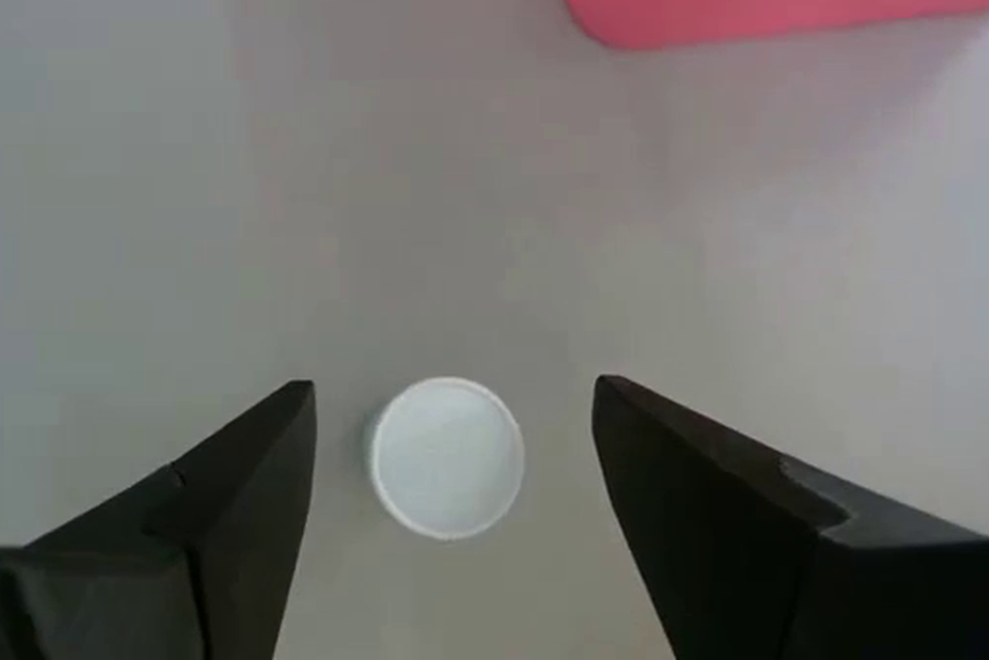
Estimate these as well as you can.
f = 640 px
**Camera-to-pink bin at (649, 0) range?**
16.4 cm.

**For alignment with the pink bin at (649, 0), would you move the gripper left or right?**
Right.

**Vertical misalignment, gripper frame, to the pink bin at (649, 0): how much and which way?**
7.1 cm up.

